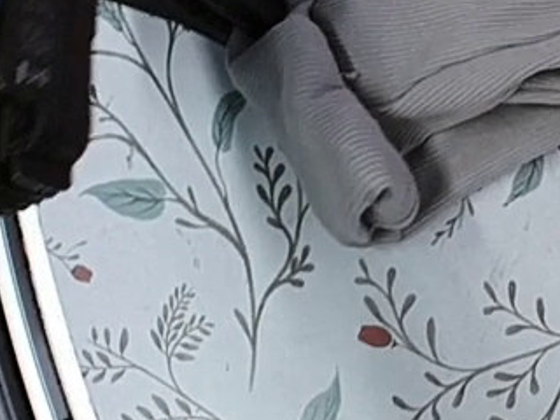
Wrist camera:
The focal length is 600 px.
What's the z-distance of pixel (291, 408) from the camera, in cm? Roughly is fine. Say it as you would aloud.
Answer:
Nineteen centimetres.
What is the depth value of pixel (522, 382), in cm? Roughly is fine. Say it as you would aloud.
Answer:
Seventeen centimetres.
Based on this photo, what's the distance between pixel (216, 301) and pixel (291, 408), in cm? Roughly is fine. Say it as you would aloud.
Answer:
Four centimetres.
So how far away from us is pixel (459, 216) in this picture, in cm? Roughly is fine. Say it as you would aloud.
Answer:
Nineteen centimetres.
